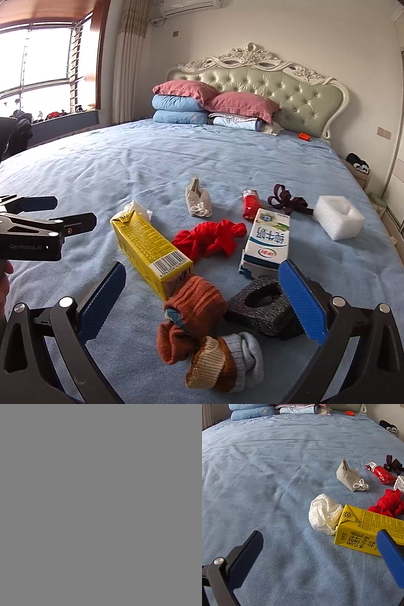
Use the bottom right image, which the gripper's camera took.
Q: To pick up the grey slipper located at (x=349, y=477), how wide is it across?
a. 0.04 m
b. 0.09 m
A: a. 0.04 m
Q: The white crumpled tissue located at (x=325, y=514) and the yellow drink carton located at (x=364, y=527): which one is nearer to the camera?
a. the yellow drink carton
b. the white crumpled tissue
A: a. the yellow drink carton
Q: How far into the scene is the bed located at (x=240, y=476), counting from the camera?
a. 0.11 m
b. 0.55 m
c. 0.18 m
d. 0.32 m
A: d. 0.32 m
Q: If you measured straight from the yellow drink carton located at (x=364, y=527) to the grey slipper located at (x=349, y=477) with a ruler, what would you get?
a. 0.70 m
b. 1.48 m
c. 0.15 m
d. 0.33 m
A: c. 0.15 m
